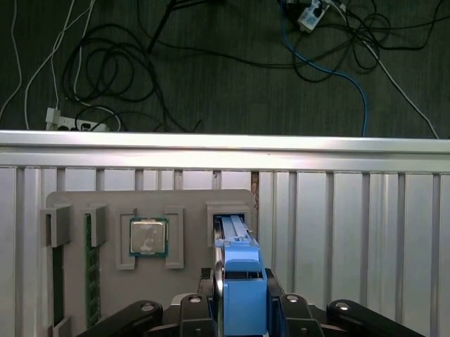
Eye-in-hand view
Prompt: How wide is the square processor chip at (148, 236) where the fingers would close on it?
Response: 0.036 metres or so.

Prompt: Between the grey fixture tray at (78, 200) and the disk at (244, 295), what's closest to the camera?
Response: The disk is closer to the camera.

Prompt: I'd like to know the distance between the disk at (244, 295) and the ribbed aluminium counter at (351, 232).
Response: They're about 0.213 metres apart.

